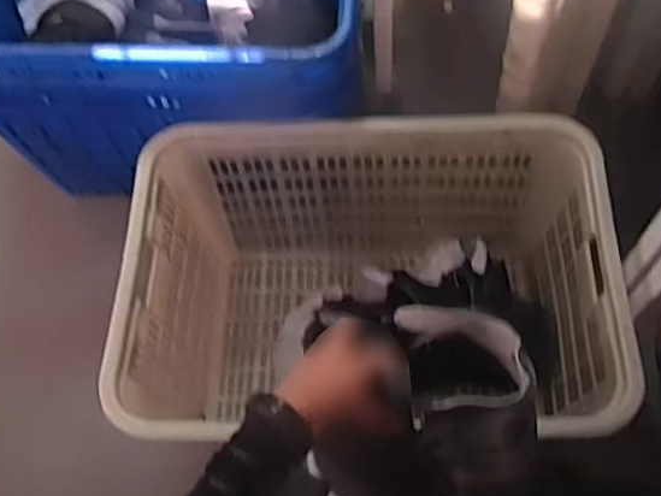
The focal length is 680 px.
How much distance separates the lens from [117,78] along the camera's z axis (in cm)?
112.0

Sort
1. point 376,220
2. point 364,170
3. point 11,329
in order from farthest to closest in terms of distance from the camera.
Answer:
point 11,329, point 376,220, point 364,170

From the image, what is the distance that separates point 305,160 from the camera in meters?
1.219

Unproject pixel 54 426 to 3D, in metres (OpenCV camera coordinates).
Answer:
(-0.749, 0.486, 1.897)

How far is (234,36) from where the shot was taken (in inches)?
54.08

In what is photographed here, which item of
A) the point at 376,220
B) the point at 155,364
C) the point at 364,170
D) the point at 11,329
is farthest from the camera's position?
the point at 11,329

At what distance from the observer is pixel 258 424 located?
1.860 feet

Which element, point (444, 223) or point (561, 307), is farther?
point (444, 223)

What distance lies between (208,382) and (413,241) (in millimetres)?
506

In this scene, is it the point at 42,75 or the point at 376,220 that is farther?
the point at 376,220

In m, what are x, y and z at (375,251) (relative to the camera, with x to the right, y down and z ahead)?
(0.097, 0.006, 1.452)

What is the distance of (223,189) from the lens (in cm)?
128.5

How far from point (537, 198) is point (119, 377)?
80.2 centimetres

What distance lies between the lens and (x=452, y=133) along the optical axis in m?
1.143

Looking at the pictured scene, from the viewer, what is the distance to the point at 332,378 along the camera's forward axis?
0.577 metres

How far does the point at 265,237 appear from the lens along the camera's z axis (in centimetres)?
142.5

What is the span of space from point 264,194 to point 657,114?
38.14 inches

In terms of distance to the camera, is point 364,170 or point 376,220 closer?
point 364,170

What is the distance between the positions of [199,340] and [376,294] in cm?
36.8

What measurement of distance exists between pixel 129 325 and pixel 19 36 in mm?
766

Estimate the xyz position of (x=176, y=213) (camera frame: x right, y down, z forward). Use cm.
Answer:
(-26.9, -6.1, 120.7)

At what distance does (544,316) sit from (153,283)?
735 millimetres

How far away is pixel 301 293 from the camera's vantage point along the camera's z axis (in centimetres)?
144.7
